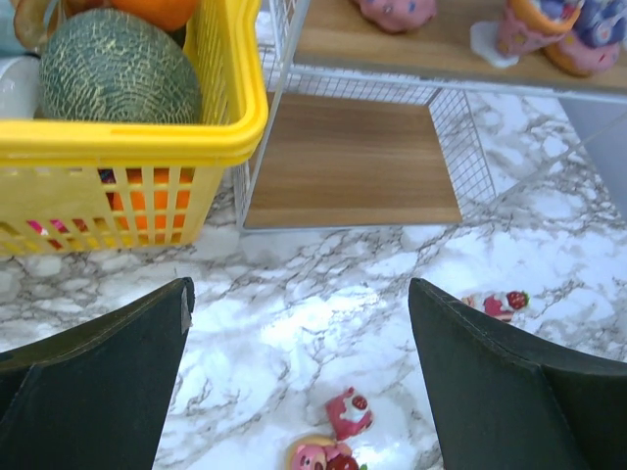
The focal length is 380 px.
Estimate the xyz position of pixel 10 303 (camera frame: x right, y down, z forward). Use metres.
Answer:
(-0.279, 0.058, 0.345)

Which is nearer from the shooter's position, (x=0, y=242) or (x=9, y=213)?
(x=9, y=213)

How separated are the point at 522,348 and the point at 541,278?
0.531 metres

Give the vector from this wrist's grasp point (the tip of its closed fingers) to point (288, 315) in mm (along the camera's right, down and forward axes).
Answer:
(-23, 63, 265)

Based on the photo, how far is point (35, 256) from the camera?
365 mm

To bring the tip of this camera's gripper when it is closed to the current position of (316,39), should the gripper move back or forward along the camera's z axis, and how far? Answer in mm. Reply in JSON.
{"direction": "forward", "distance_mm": 74}

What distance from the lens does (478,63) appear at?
255 millimetres

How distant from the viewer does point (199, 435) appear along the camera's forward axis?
0.351 m

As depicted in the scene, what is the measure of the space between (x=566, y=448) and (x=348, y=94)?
0.533 metres

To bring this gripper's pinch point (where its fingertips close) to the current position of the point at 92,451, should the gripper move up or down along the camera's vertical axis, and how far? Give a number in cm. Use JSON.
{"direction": "down", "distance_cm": 2.8}

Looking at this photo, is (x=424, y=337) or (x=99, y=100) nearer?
(x=424, y=337)

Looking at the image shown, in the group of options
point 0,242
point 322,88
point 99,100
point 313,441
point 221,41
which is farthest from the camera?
point 322,88

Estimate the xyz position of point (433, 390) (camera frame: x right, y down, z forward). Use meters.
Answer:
(0.037, 0.048, 0.121)

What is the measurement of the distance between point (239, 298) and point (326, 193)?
163mm

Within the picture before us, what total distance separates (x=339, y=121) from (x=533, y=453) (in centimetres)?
48.5

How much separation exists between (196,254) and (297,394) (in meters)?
0.180

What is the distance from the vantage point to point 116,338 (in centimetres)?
9.4

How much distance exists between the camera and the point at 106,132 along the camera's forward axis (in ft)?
0.569

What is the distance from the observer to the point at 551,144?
2.124ft

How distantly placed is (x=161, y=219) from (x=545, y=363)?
0.989 ft

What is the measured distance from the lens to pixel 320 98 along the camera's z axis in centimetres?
51.8

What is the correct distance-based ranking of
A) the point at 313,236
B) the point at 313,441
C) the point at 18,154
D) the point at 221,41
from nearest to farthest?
the point at 18,154, the point at 221,41, the point at 313,441, the point at 313,236

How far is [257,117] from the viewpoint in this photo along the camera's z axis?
20.0 centimetres

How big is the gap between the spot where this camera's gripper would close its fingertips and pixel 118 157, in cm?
11.4

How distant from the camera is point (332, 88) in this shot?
0.534 meters

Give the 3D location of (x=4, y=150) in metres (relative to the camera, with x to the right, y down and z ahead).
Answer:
(-0.134, -0.038, 0.163)

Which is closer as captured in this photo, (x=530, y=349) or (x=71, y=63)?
(x=530, y=349)
